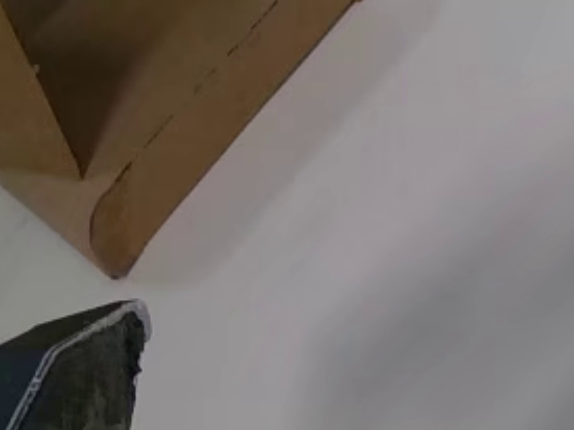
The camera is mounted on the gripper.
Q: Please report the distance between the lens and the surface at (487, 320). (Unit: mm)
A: 158
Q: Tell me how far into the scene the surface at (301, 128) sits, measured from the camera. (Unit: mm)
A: 212
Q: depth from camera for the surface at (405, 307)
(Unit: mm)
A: 168
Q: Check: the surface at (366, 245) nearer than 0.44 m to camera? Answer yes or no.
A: yes
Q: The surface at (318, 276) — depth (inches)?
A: 7
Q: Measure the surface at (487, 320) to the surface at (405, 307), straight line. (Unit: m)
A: 0.02
